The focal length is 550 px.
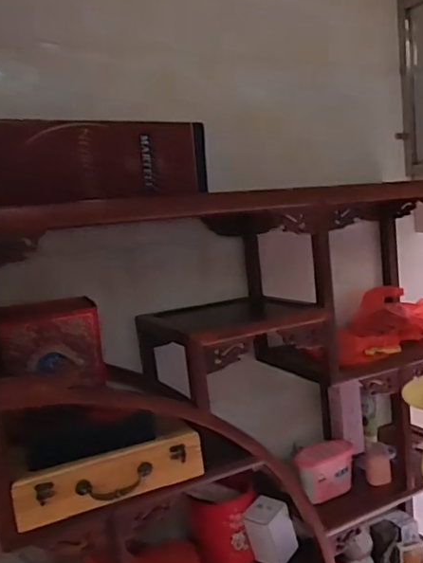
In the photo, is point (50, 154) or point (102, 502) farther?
point (50, 154)

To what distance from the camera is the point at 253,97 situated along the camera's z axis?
1.83m

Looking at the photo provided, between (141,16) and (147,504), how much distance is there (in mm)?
1360

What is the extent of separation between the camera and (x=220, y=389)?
156.9 centimetres

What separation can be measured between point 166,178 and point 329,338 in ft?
1.47

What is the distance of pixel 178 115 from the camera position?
5.908 ft

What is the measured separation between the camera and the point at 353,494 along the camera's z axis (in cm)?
123.2

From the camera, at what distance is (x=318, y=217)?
1.05 meters

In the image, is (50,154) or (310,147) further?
(310,147)

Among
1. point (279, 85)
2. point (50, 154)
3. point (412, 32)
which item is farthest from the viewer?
point (279, 85)

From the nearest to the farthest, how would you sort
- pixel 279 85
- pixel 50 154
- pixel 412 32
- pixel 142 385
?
1. pixel 50 154
2. pixel 142 385
3. pixel 412 32
4. pixel 279 85

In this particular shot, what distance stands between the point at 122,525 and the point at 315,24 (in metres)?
1.54

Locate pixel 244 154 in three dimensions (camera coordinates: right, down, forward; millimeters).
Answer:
(116, -423, 1860)

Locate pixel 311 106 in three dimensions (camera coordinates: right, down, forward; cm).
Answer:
(33.8, -58.0, 183.2)

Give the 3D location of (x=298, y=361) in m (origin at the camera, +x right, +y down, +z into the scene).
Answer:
(0.214, 0.197, 1.325)

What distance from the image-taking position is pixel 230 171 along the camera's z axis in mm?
1860

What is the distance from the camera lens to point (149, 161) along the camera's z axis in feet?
3.49

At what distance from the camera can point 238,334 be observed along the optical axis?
3.297ft

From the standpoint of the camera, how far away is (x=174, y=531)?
1.16 m

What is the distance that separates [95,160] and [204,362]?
0.43 metres

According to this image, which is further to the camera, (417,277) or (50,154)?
(417,277)

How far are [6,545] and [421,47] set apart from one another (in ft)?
4.76

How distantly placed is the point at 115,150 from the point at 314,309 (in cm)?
48.1
